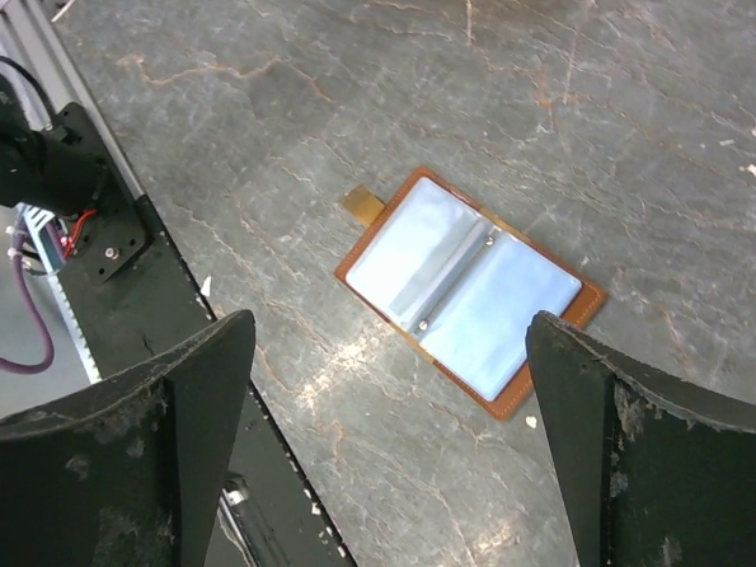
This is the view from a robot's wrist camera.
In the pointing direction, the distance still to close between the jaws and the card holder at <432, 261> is 13.6 centimeters.
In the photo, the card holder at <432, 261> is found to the right of the gripper.
